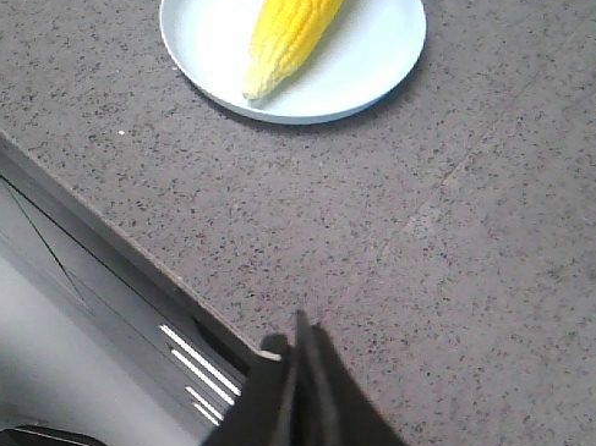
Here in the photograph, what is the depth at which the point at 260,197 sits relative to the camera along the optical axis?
0.371 meters

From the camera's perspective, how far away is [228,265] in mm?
347

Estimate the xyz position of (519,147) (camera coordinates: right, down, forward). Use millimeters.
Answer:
(146, -50, 400)

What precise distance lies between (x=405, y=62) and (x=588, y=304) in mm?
191

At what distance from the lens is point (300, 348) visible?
0.347ft

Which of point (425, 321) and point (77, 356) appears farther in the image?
point (77, 356)

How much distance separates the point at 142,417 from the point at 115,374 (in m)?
0.091

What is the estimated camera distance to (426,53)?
43.8 cm

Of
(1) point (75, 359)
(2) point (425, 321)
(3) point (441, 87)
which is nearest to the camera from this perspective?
(2) point (425, 321)

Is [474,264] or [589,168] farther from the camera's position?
[589,168]

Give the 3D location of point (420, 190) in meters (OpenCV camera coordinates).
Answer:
(0.077, -0.021, 0.380)

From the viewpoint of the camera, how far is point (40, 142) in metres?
0.380

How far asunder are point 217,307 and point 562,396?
189 mm

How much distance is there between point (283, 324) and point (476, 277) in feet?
0.380

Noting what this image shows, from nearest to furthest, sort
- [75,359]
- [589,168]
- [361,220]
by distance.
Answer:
1. [361,220]
2. [589,168]
3. [75,359]

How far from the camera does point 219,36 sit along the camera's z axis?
430mm

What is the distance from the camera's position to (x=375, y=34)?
441 millimetres

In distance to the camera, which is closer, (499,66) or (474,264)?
(474,264)

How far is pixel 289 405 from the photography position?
87 mm

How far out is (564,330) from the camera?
340 millimetres

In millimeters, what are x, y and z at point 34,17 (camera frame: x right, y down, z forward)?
(-189, -148, 431)

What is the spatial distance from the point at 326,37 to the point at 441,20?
0.091m

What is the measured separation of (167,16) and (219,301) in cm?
21.0
